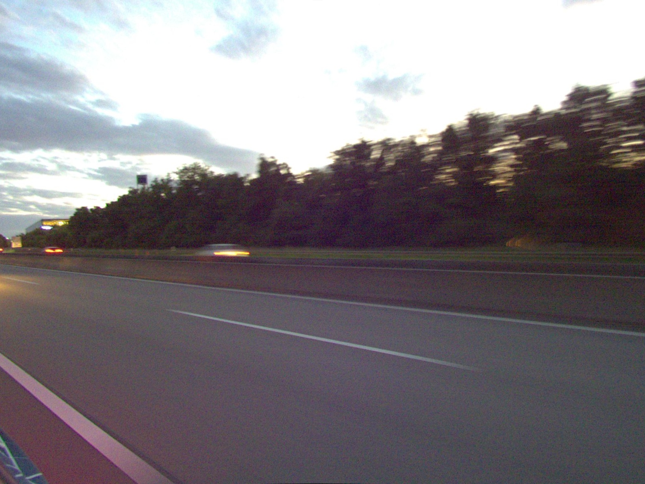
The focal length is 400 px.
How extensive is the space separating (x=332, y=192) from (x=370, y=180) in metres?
5.06

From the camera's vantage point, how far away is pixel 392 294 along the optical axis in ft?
33.3

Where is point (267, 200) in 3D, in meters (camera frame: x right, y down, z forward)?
(-8.03, -5.85, 58.35)

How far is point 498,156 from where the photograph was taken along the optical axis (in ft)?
119

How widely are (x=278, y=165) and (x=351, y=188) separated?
14.8 metres

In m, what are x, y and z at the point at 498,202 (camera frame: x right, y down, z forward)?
(15.87, -3.46, 36.37)

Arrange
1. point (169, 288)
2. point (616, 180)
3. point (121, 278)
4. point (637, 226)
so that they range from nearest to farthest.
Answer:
point (169, 288) < point (121, 278) < point (637, 226) < point (616, 180)

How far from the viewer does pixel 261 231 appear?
180 feet

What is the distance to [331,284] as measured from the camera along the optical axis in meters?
11.6

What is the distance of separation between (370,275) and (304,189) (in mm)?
46697

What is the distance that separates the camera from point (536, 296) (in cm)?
809

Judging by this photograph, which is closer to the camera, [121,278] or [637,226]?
[121,278]

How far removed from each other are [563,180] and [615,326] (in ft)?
91.3

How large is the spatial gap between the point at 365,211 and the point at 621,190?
2324 cm

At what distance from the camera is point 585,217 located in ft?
97.9

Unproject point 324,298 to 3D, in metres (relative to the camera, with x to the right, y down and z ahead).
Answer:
(0.05, 1.55, 11.33)

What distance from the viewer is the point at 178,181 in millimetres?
68274

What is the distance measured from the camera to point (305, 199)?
58221mm

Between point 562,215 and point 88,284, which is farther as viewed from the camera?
point 562,215

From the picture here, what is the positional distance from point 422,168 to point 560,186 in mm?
12698

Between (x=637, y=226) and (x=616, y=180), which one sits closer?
(x=637, y=226)

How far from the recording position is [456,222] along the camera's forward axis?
115ft

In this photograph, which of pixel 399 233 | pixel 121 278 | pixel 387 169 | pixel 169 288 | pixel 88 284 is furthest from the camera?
pixel 387 169
